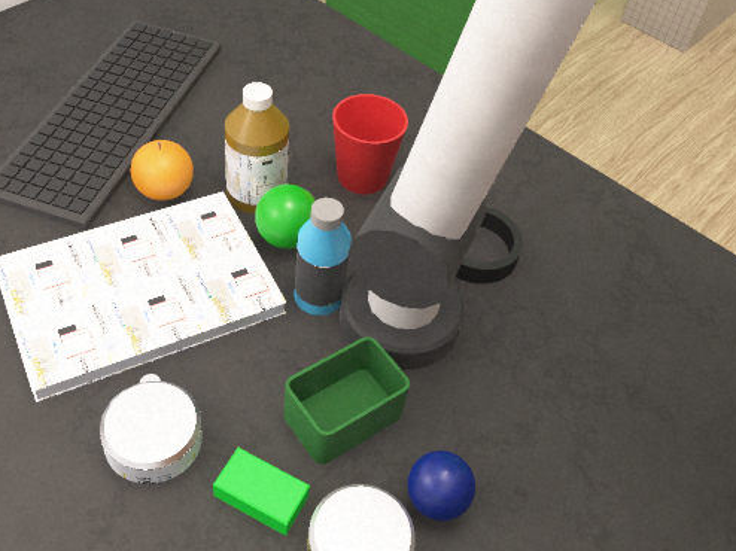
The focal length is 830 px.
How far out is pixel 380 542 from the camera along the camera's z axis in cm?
66.8

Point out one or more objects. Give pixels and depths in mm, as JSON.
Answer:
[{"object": "block", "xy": [261, 490], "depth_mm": 696}, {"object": "bottle", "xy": [255, 148], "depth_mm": 849}, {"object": "ball", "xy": [441, 486], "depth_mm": 684}, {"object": "bin", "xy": [344, 398], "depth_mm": 784}]

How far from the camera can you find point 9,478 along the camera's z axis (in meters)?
0.702

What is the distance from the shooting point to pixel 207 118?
101.8 centimetres

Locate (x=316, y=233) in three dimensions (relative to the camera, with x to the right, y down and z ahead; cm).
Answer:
(-4.8, -3.9, 76.8)

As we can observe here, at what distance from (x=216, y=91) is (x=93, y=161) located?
20.2 centimetres

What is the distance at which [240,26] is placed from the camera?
3.771 feet

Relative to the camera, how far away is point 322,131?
102.4 centimetres

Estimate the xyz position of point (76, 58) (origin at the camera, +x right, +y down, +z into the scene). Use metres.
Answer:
(-0.382, -0.284, 1.067)

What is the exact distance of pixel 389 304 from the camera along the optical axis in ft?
2.563

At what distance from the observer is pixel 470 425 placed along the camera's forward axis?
0.784 m

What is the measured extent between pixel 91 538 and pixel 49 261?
289 mm

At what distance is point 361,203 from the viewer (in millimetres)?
952

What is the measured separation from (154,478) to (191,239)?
0.873 feet
